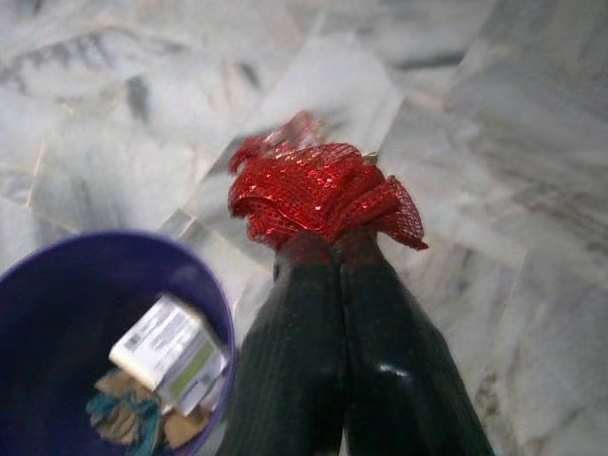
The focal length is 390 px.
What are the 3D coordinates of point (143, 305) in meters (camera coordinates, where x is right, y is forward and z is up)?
(-0.244, 0.585, -0.123)

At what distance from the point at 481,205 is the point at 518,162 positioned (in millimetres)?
163

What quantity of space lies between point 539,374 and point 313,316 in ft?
2.716

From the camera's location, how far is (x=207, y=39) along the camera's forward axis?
1045 mm

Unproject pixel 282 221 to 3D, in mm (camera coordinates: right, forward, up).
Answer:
(-6, 112, 1)

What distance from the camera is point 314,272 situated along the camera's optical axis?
71mm

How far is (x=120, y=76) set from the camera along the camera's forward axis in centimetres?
96.5

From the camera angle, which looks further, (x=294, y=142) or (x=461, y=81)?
(x=461, y=81)

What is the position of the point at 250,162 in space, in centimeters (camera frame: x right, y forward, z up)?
(-1.7, 12.4, 2.0)

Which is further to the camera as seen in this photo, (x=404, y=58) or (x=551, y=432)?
(x=404, y=58)

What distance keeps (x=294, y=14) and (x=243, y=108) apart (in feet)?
1.291

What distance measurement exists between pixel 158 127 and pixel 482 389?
872 mm

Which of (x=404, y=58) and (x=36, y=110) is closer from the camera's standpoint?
(x=36, y=110)

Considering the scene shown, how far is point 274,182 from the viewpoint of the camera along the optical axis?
115 mm

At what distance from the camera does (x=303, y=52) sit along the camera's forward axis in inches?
40.96

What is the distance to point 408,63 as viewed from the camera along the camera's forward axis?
1.039 m

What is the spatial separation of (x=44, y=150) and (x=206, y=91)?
0.391 meters

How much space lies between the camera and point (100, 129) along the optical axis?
35.10 inches

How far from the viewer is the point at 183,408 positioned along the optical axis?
21.33 inches

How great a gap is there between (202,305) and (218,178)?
14.10 inches

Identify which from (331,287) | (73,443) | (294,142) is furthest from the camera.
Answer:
(73,443)

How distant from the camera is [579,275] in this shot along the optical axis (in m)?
0.823

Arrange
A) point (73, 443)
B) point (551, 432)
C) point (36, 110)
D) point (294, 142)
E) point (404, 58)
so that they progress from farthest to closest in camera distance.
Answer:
point (404, 58)
point (36, 110)
point (551, 432)
point (73, 443)
point (294, 142)
